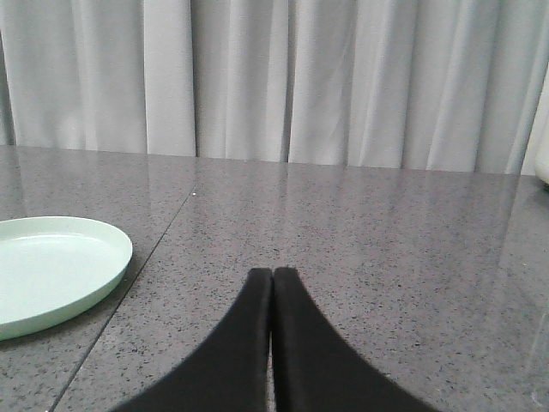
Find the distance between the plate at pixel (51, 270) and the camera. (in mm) Depth: 377 millimetres.
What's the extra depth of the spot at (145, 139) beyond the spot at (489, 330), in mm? Looks like 430 millimetres.
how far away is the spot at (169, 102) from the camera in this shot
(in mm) Around 735 millimetres.
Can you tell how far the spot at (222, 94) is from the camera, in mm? 736 millimetres or so.
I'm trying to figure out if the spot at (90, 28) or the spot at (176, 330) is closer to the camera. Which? The spot at (176, 330).
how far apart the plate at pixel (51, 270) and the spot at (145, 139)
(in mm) About 424 millimetres, straight-line.
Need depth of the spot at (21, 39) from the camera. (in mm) Depth: 717 millimetres.
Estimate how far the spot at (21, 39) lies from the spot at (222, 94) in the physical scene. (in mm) The distance is about 345 millimetres.
